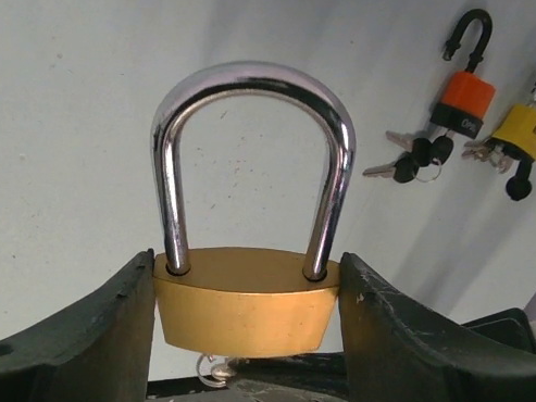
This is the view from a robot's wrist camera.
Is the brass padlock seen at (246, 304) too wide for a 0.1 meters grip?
Nope.
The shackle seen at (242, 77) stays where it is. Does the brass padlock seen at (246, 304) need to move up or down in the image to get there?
Up.
